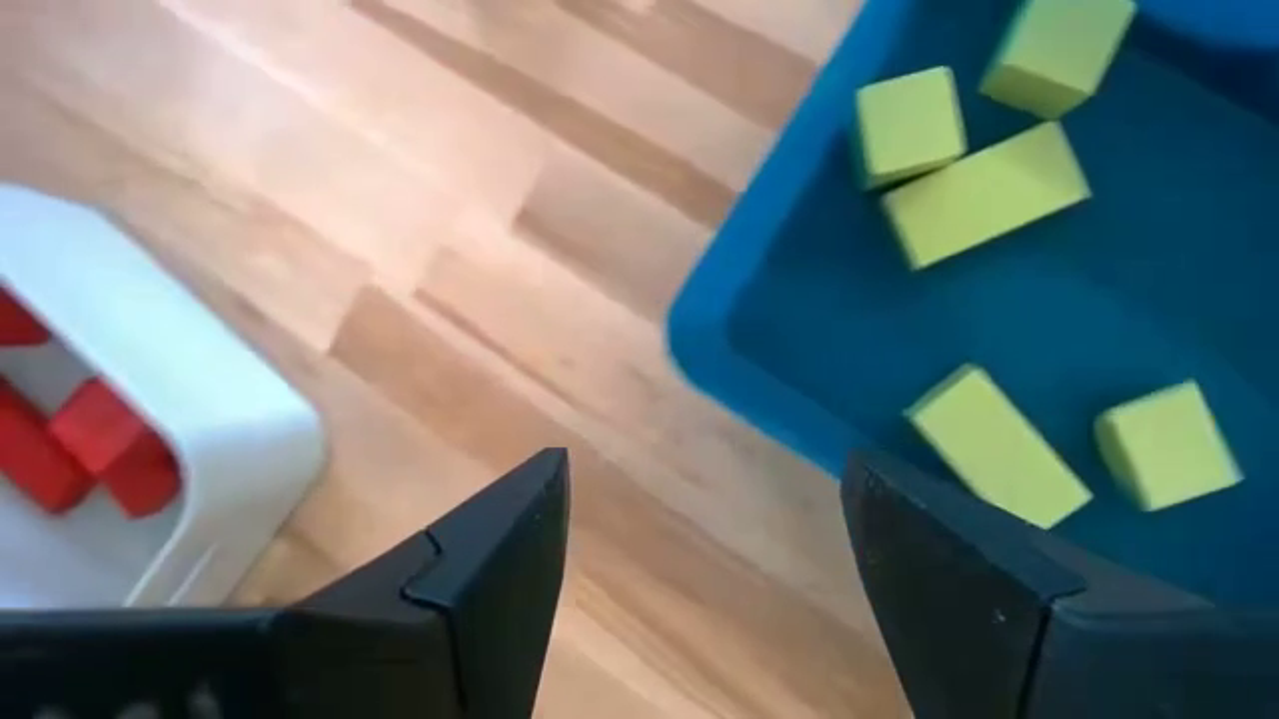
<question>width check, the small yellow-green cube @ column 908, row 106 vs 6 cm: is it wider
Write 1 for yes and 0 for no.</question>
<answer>0</answer>
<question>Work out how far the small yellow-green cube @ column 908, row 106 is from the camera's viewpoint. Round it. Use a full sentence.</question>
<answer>The estimated depth of the small yellow-green cube @ column 908, row 106 from the camera is 21 cm.</answer>
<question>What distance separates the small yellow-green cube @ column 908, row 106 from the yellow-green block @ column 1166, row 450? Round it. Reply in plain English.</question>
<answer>Straight-line distance, the small yellow-green cube @ column 908, row 106 to the yellow-green block @ column 1166, row 450: 15 cm.</answer>
